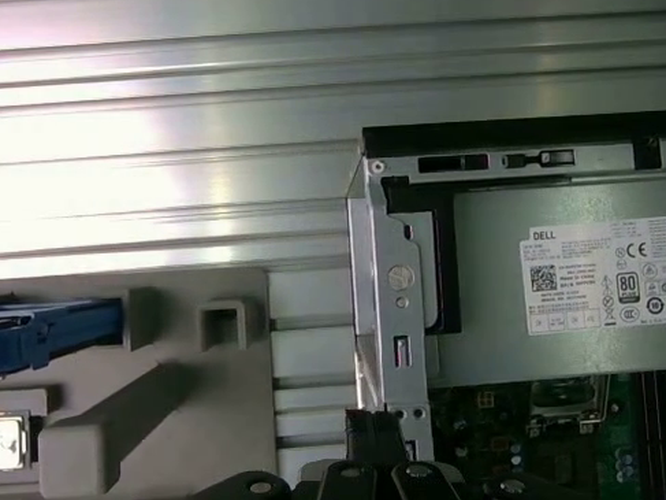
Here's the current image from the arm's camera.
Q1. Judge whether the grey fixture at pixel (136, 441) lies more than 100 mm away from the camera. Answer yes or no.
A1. yes

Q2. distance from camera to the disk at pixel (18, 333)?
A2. 220 mm

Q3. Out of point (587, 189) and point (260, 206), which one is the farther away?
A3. point (260, 206)

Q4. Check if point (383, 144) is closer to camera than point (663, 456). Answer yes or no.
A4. yes

